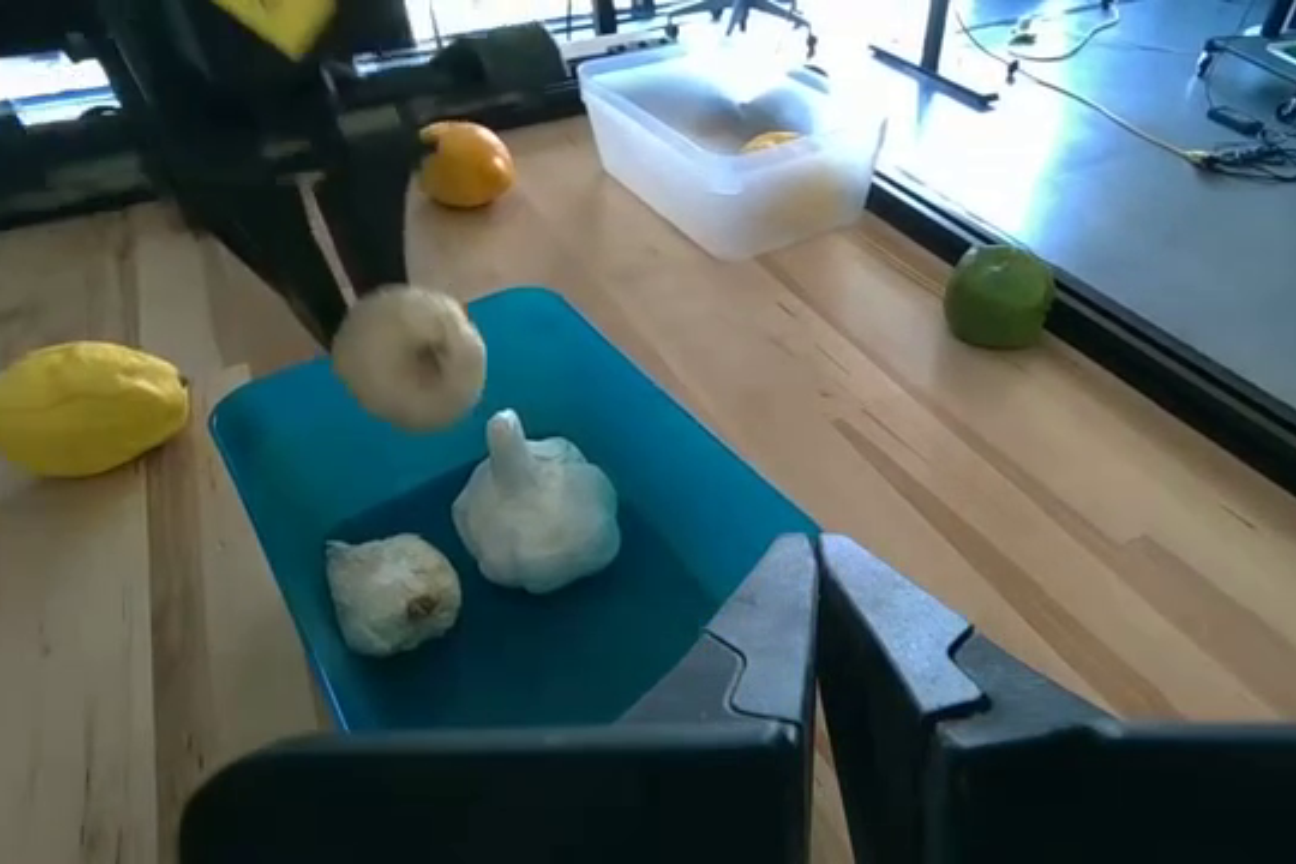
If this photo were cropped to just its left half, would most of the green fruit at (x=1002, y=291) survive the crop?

no

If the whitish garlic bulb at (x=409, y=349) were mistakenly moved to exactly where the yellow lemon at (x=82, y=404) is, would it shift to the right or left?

left

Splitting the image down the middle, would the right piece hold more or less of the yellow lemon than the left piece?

less

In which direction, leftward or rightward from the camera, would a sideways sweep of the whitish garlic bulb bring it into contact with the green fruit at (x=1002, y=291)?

rightward

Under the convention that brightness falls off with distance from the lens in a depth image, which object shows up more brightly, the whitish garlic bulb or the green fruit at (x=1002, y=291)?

the whitish garlic bulb

